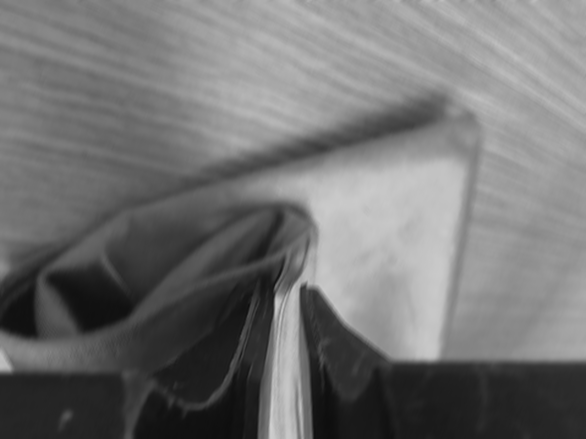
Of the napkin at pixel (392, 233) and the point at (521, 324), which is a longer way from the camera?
point at (521, 324)
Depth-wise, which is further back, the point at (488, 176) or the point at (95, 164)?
point at (488, 176)
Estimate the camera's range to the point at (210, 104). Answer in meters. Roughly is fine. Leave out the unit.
0.12
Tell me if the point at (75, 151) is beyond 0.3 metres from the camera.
no
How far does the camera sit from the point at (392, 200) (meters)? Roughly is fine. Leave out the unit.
0.17
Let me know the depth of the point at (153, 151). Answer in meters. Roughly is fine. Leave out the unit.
0.12
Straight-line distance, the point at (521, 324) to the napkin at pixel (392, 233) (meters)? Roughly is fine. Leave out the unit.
0.16
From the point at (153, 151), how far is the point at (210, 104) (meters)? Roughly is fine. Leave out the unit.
0.02
